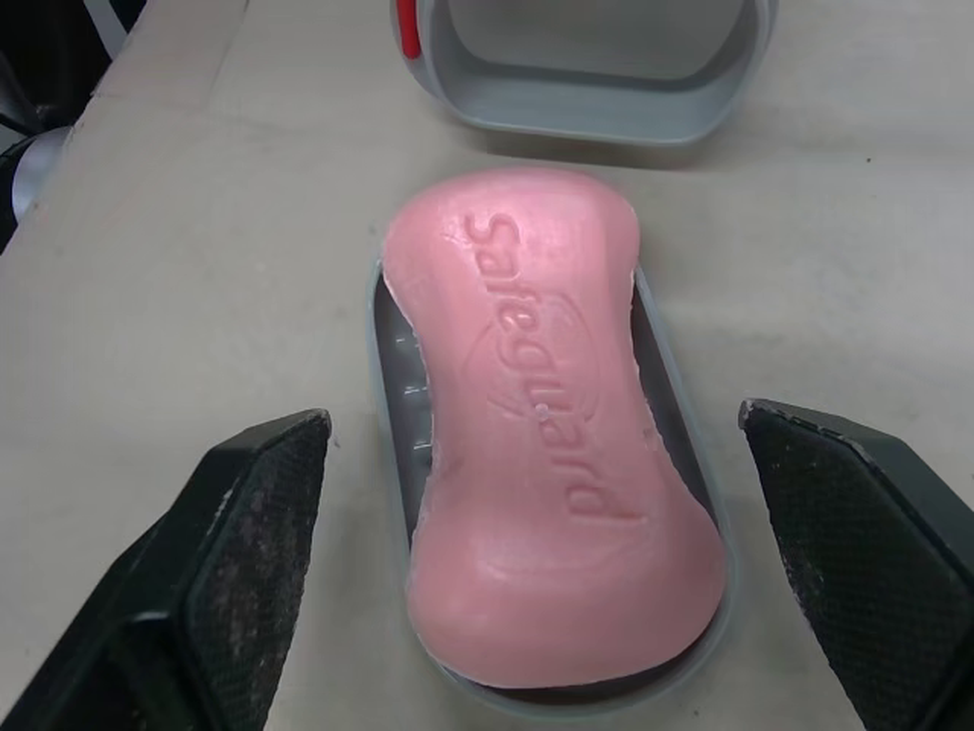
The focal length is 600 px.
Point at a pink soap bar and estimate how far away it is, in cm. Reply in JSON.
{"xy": [541, 442], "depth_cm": 8.7}
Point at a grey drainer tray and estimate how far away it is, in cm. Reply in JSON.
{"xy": [391, 383], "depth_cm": 11.9}
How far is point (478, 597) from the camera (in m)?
0.079
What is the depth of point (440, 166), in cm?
14.3
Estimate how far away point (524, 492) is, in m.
0.085
